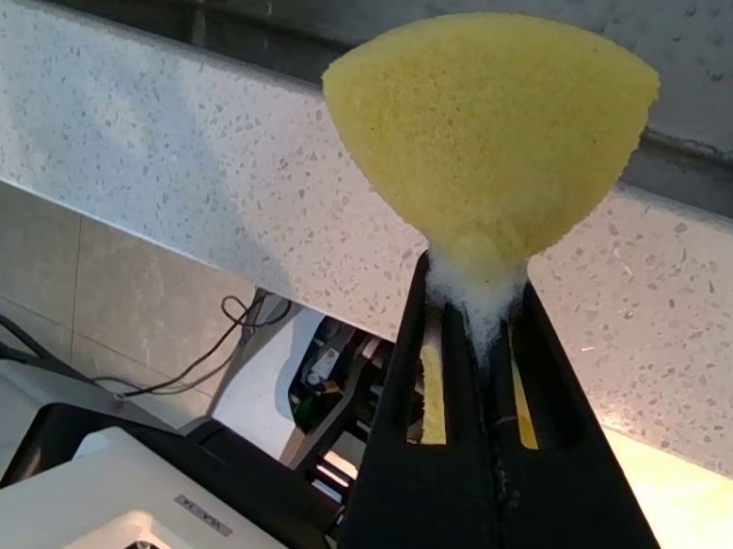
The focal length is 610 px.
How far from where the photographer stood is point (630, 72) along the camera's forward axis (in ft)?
0.32

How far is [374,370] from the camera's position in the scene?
1.04 m

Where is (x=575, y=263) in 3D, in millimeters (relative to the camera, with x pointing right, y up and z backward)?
(89, 5, -253)

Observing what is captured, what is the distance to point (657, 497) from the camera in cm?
113.1

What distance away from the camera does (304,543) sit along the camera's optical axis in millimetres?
412

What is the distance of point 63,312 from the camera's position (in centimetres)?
166.1

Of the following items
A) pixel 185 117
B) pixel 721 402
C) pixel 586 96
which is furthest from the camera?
pixel 185 117

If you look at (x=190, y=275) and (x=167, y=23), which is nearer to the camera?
(x=167, y=23)

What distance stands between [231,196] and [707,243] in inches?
8.59

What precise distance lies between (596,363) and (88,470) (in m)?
0.30

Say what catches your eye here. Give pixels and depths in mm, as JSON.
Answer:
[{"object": "yellow sponge", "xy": [488, 127], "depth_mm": 95}]

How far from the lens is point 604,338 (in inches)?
10.08

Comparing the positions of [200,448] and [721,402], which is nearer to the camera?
[721,402]

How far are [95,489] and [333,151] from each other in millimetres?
243

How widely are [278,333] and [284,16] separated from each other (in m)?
0.67

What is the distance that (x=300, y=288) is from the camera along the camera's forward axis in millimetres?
307

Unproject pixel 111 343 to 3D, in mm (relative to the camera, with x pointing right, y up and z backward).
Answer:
(-662, -181, -1619)

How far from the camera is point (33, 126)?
0.34 metres
